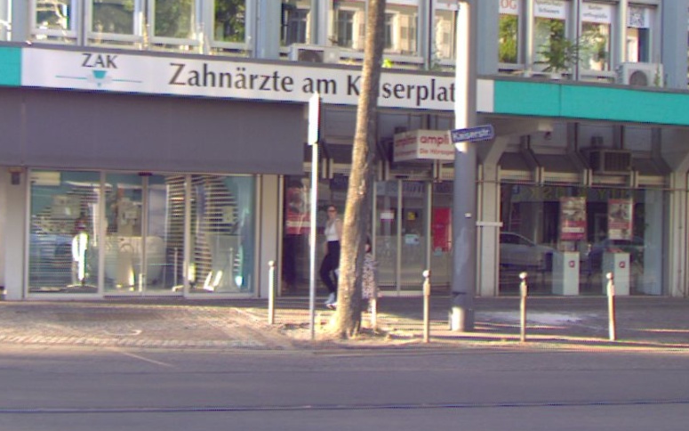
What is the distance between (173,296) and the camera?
14.4 metres

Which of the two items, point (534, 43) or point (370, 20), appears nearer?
point (370, 20)

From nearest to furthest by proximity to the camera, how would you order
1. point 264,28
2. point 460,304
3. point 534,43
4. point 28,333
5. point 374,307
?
1. point 28,333
2. point 460,304
3. point 374,307
4. point 264,28
5. point 534,43

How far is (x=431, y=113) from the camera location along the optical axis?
56.2ft

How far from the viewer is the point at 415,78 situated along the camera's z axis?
1491 cm

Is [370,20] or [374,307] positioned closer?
[370,20]

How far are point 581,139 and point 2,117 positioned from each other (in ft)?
41.2

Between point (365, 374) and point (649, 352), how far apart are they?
14.3ft

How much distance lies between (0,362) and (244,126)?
682 centimetres

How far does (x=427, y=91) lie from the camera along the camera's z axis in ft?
49.7

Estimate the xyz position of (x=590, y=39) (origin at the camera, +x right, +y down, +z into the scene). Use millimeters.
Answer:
(5379, -3752, 20425)

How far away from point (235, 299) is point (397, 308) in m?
2.72

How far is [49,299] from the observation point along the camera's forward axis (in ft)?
44.6

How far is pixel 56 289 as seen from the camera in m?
14.9

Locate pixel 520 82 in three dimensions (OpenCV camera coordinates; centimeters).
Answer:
(302, -224, 1594)

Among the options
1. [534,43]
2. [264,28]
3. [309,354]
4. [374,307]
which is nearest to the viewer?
[309,354]

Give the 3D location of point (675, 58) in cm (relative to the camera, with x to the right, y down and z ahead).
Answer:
(708, -328, 2018)

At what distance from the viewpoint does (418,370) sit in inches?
351

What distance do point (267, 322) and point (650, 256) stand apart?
11435 mm

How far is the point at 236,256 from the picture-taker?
55.5 ft

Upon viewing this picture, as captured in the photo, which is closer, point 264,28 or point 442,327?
point 442,327

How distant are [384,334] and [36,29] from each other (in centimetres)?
846

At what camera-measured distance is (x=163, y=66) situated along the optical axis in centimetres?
1348
